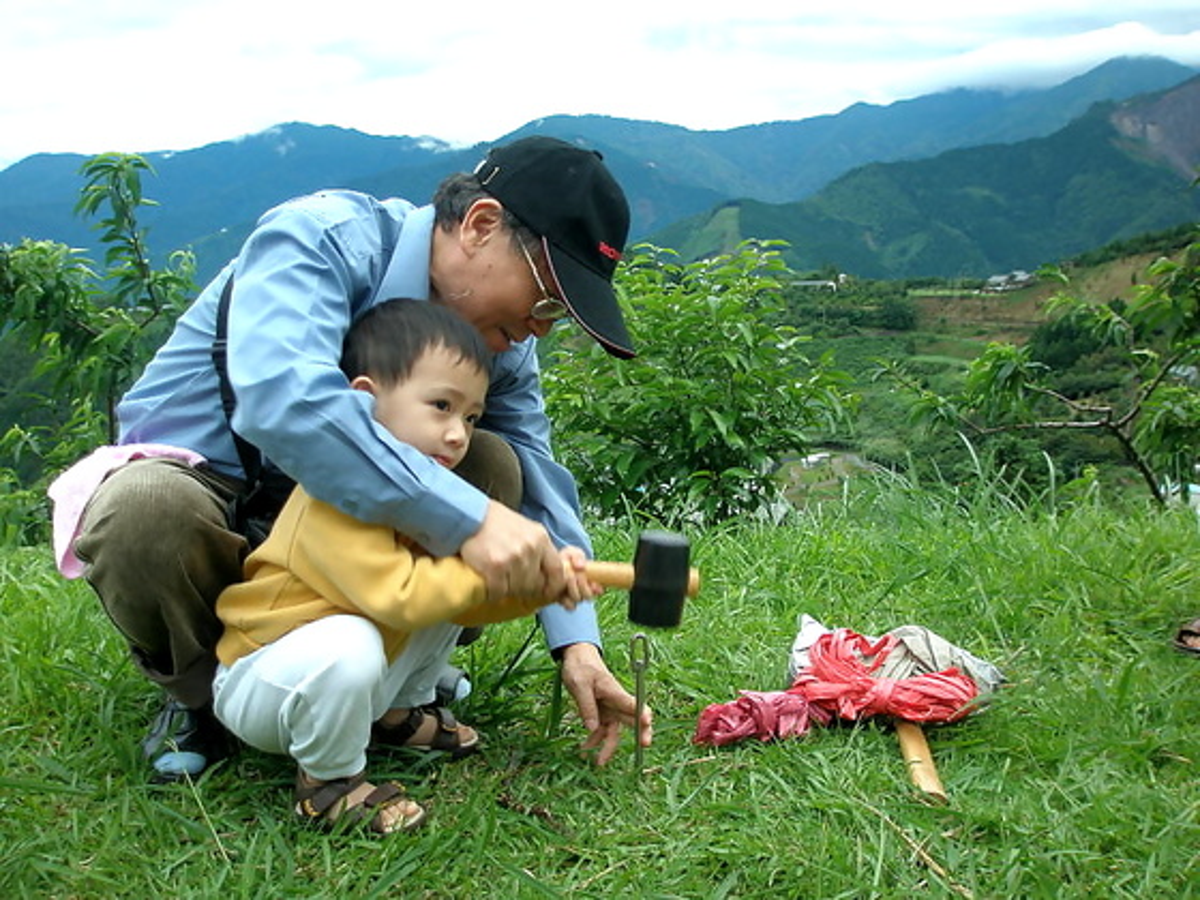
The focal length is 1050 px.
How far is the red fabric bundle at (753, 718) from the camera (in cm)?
217.8
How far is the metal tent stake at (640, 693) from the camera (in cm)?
193.8
